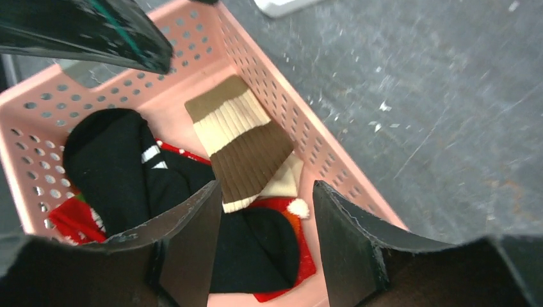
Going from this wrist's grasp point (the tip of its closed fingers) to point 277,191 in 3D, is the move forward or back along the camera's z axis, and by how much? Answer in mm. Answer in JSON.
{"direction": "forward", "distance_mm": 99}

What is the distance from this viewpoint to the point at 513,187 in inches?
9.95

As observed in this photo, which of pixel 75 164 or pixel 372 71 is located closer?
pixel 75 164

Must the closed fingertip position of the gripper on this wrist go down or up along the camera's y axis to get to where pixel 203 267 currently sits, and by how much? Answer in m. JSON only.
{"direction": "down", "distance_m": 0.028}

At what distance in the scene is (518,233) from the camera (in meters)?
0.240

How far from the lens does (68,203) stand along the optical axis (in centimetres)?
22.2

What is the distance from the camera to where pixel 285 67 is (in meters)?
0.312

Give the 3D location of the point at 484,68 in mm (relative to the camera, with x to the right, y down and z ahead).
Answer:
(230, -93, 294)

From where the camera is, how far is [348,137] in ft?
0.917

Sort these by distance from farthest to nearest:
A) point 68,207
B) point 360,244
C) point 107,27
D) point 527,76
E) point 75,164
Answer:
point 527,76 → point 75,164 → point 68,207 → point 107,27 → point 360,244

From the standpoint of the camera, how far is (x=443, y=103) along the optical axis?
0.932 ft

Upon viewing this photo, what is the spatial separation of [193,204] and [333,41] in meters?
0.280

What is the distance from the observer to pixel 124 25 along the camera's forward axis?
10.1cm

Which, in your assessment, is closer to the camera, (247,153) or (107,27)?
(107,27)

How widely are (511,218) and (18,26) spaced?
1.168 feet

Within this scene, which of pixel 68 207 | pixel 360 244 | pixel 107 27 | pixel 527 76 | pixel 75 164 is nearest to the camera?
pixel 360 244

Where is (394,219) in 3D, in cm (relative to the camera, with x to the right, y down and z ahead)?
(7.7, 4.0, 17.2)

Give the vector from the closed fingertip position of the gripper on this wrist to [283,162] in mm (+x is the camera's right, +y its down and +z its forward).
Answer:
(14, -9, 104)

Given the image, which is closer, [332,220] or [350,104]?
[332,220]

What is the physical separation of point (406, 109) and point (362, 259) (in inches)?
10.04

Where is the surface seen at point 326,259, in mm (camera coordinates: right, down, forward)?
(23, 43, 113)

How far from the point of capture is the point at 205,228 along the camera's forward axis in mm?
109

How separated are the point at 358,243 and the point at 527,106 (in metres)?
0.319

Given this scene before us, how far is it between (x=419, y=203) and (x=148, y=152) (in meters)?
0.259

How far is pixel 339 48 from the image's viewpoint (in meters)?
0.314

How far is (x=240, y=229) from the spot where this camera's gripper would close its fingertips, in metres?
0.099

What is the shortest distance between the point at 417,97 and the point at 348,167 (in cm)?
16.1
